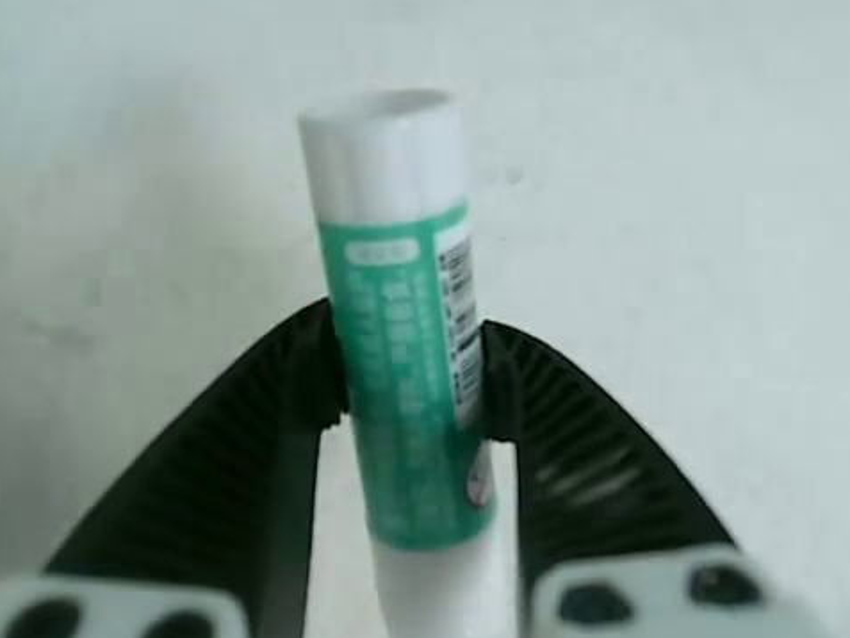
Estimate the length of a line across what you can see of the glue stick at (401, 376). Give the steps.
Physical size ≈ 2.1 cm
Endpoints: (348, 386), (482, 363)
Size in the image = √((482 - 348)² + (386 - 363)²) = 136 px
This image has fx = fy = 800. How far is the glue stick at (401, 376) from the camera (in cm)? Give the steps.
Distance = focal length · physical size / size in the image = 800 · 2.1 / 136 = 12.4 cm
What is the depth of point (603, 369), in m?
0.23
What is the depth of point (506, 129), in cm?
25.6
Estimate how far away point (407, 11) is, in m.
0.27
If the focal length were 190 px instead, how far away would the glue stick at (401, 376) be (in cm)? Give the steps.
Distance = focal length · physical size / size in the image = 190 · 2.1 / 136 = 2.9 cm
